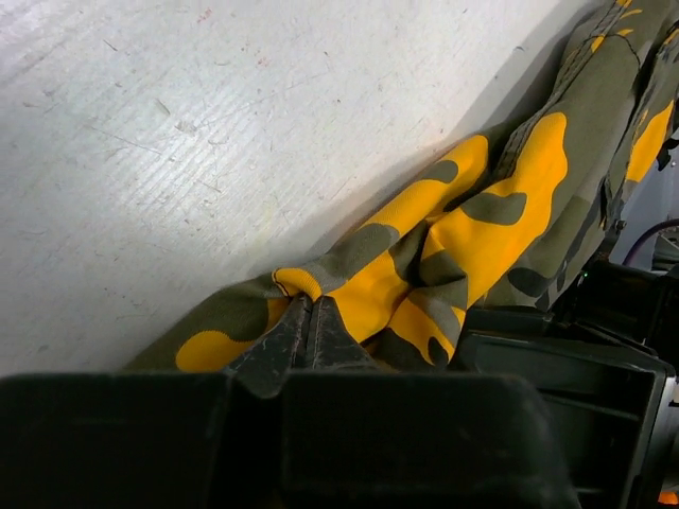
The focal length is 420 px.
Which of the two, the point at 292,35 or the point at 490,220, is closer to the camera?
the point at 292,35

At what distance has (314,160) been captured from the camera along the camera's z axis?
0.535 ft

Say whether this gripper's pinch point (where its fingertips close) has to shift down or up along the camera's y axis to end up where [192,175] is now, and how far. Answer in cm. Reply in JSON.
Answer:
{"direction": "up", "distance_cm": 4.3}

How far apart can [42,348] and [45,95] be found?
0.069 meters

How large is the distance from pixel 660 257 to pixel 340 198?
2.160ft

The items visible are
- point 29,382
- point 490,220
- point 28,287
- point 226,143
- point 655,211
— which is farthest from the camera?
point 655,211

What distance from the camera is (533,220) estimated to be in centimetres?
20.5

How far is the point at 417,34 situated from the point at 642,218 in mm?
483

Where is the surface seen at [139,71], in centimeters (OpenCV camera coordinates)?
(-5.4, -5.2, 11.5)

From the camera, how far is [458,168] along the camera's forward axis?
203 millimetres

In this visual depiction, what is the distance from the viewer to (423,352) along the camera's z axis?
17.2 cm

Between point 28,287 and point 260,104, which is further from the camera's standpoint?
point 260,104

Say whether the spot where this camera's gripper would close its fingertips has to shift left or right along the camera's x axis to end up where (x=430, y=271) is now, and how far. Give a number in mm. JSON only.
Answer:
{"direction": "right", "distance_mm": 50}

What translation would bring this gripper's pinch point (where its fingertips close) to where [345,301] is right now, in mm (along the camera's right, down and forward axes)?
(11, 1, 20)

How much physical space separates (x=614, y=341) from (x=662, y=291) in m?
0.177

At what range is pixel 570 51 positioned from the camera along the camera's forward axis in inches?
9.71

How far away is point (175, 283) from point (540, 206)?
17.5 centimetres

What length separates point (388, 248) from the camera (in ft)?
0.615

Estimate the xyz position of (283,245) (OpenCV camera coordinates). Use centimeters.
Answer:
(-1.9, -0.5, 16.4)

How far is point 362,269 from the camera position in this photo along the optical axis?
174mm

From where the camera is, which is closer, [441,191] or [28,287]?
[28,287]

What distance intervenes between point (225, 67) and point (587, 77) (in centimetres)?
20.5

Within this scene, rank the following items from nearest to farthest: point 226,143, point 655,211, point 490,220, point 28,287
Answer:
1. point 28,287
2. point 226,143
3. point 490,220
4. point 655,211

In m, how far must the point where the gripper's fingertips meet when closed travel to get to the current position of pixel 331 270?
0.020

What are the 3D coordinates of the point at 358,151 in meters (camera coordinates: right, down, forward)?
(0.011, -0.046, 0.177)

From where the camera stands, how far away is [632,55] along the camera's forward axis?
23.3 centimetres

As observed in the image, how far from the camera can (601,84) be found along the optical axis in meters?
0.228
